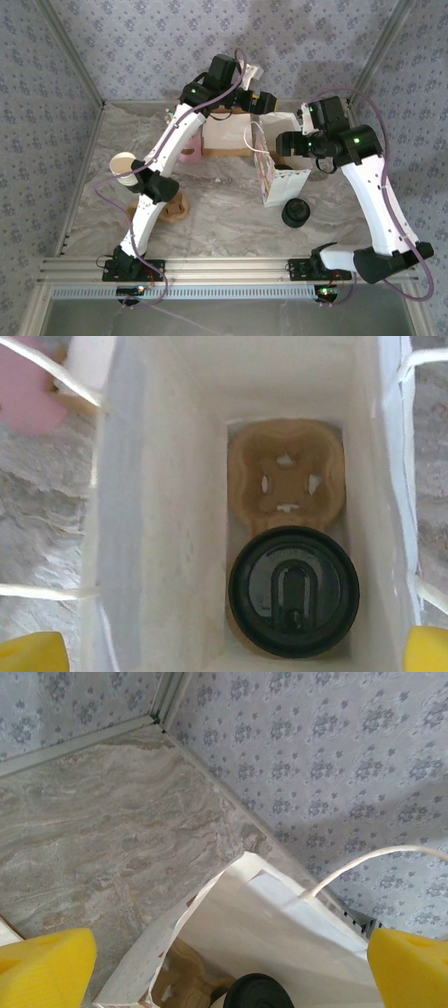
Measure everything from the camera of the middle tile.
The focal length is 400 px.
Which has the lower depth value, the coffee at (292, 592) or the carrier at (286, 472)?
The coffee
Which one is closer up, the surface at (63, 403) or the bag at (151, 510)?
The bag at (151, 510)
Tell me which of the surface at (262, 618) and the surface at (292, 454) sits nearer to the lens.
The surface at (262, 618)
the surface at (89, 533) or the surface at (437, 514) nearer to camera
The surface at (89, 533)
Between the bag at (151, 510) and the coffee at (292, 592), how far is it?
4 inches
Based on this photo, what's the distance between the carrier at (286, 472) and the surface at (262, 618)?
7 inches
Identify whichever of the surface at (142, 385) and the surface at (276, 644) lies farther from the camera.
The surface at (276, 644)
